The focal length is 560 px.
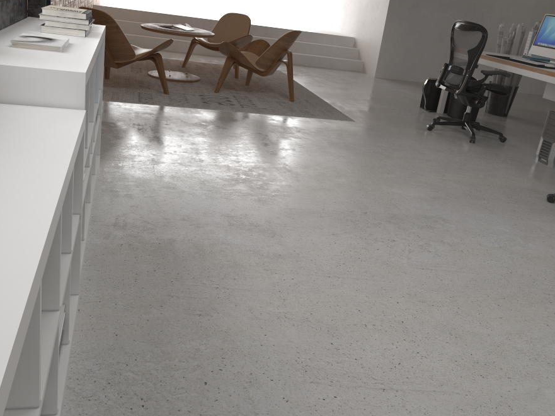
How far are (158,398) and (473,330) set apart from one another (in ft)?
4.02

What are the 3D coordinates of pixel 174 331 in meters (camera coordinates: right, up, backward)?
(-0.34, -0.41, -1.88)

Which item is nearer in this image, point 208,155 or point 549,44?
point 208,155

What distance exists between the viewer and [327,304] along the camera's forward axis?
2189mm

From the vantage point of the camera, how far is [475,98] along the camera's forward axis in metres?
5.42

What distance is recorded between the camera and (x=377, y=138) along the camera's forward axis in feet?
16.1

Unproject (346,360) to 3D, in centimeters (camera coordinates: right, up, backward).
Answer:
(23, -50, -188)

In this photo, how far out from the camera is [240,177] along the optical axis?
342 centimetres

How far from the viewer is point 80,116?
1.64 metres

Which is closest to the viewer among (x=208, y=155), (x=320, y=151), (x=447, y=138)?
(x=208, y=155)

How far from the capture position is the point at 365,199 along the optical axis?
133 inches

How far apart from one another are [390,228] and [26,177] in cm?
217

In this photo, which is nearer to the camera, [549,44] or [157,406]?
[157,406]

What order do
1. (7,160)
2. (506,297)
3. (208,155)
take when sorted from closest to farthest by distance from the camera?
(7,160) < (506,297) < (208,155)

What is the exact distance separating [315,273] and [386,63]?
7.16m

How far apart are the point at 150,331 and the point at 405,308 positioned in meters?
1.00

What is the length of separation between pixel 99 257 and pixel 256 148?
201 centimetres

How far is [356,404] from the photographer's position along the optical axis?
1.69 metres

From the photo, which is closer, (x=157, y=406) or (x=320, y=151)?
(x=157, y=406)

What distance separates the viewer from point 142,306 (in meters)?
1.99

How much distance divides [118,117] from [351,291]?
278 centimetres

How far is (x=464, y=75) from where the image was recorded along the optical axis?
5.25 m

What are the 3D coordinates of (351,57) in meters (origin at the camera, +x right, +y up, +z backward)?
(1.29, 2.62, -9.57)
